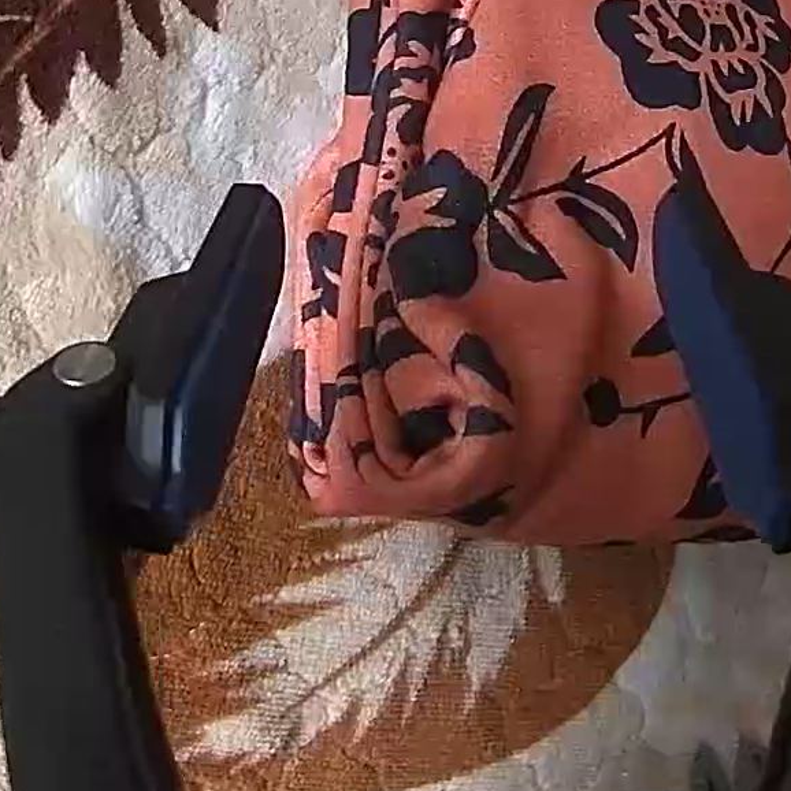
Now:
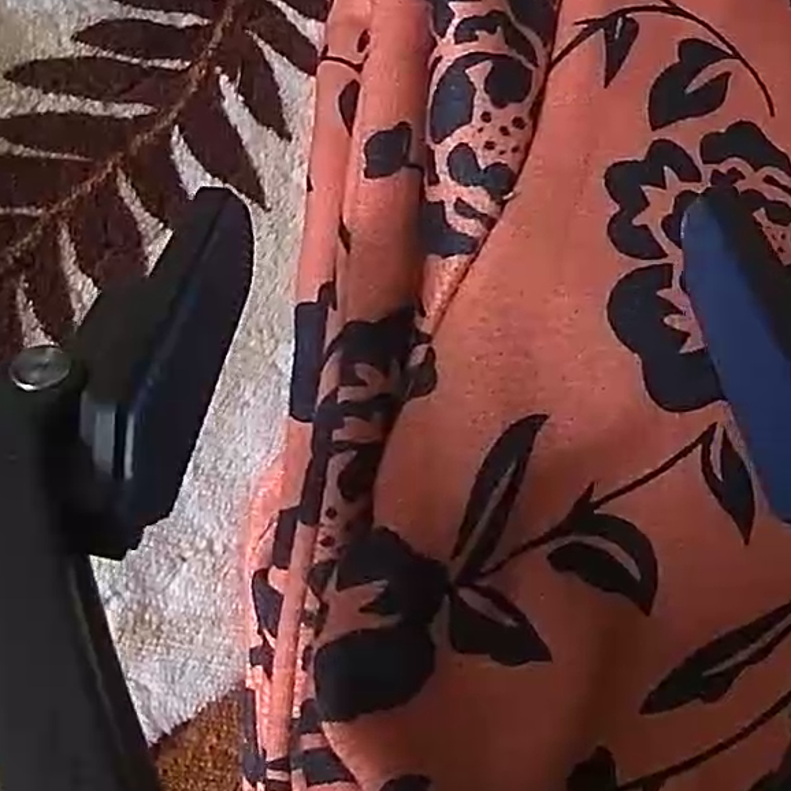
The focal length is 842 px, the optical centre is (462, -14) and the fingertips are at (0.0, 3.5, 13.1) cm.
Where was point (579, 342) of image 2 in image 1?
[574, 42]
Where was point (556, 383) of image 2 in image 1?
[558, 68]
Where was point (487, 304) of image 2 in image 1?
[509, 0]
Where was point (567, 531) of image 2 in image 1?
[568, 188]
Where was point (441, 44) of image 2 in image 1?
out of view
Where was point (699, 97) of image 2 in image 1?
out of view
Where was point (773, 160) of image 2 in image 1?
out of view
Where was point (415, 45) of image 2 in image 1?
out of view
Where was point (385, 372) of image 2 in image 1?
[430, 50]
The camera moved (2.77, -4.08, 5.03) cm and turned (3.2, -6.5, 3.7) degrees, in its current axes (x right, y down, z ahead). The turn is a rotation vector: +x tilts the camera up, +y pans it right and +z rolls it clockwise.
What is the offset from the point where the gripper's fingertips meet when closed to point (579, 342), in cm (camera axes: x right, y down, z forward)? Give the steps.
In image 1: (574, 42)
Lens distortion: too large to triangulate
Depth ≈ 13.4 cm
Right of the camera ≈ 2.0 cm
Down from the camera ≈ 6.1 cm
Offset = (right, down, depth) - fingertips = (2.0, 6.1, 13.4) - (0.0, 3.5, 13.1) = (2.0, 2.6, 0.3) cm
Is that point where the fingertips would close? no
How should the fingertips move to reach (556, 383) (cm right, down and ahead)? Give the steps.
In image 1: (558, 68)
Lens distortion: too large to triangulate
Depth ≈ 12.9 cm
Right of the camera ≈ 1.6 cm
Down from the camera ≈ 6.6 cm
Offset = (right, down, depth) - fingertips = (1.6, 6.6, 12.9) - (0.0, 3.5, 13.1) = (1.6, 3.1, -0.2) cm
Is that point where the fingertips would close? no
